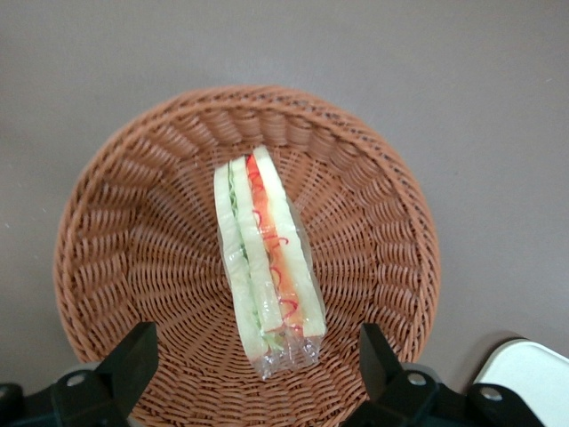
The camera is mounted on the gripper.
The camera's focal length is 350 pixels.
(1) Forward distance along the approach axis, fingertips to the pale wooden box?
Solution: I can't find the pale wooden box in this picture.
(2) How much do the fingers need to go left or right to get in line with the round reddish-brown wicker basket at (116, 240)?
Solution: I'd say 0.130 m left.
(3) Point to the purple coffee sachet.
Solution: I don't see the purple coffee sachet anywhere in the frame.
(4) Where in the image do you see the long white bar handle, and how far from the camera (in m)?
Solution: I don't see any long white bar handle in this image.
